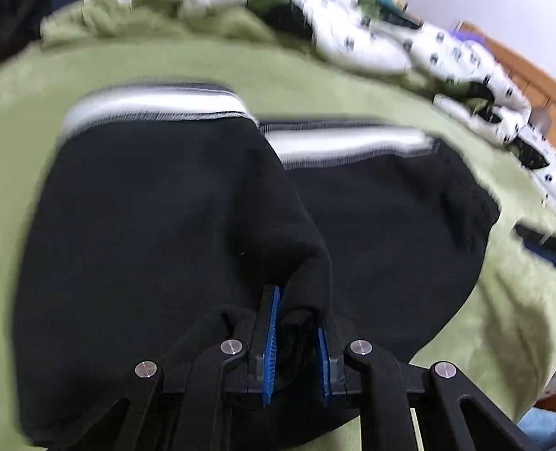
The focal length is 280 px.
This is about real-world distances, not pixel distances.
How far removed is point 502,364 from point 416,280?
13.3 cm

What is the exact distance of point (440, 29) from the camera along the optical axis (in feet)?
1.873

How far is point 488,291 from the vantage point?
226mm

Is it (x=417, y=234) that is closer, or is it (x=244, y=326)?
(x=244, y=326)

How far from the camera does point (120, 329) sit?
121 mm

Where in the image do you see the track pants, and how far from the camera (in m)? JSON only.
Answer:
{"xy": [154, 253], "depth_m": 0.152}

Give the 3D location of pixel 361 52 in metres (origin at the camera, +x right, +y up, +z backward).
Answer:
(0.197, 0.419, -0.556)

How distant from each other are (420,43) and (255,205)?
74.1 centimetres

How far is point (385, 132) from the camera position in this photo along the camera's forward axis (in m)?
0.305

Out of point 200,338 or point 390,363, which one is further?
point 200,338

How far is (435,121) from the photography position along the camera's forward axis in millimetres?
544

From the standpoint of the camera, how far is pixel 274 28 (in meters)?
0.558

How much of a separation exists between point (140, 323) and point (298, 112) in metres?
0.334

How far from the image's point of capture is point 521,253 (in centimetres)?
28.3

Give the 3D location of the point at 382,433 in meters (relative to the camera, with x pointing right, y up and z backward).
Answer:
(0.021, -0.043, -0.043)

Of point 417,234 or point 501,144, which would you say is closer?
point 417,234

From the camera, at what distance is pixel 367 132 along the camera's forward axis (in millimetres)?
299

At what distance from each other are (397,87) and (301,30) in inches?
11.91
